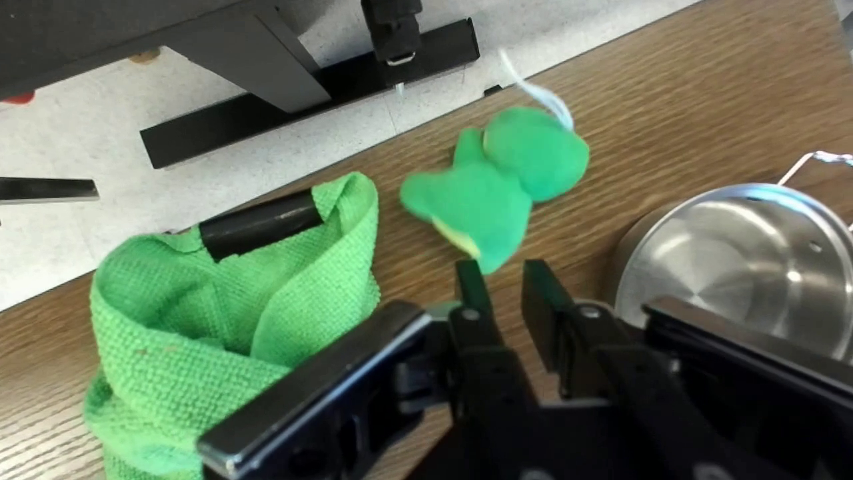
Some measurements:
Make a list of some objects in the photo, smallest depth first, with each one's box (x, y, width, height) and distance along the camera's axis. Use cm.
1. green cloth: [84, 173, 295, 307]; 15.4 cm
2. green plush toy: [401, 59, 188, 215]; 19.1 cm
3. stainless steel pot: [607, 183, 246, 178]; 20.2 cm

